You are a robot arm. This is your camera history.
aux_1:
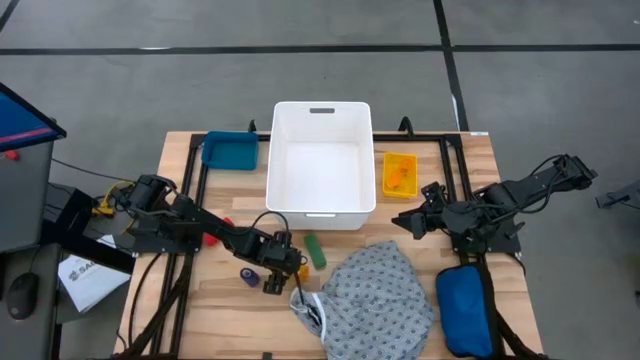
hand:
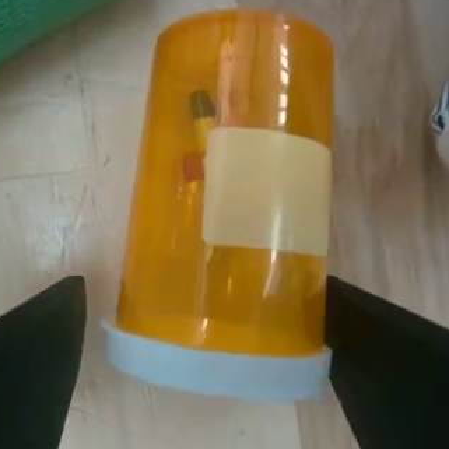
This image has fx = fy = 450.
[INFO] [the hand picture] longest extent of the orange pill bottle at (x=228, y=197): 0.069 meters.
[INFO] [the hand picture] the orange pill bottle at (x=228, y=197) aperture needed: 0.038 meters.
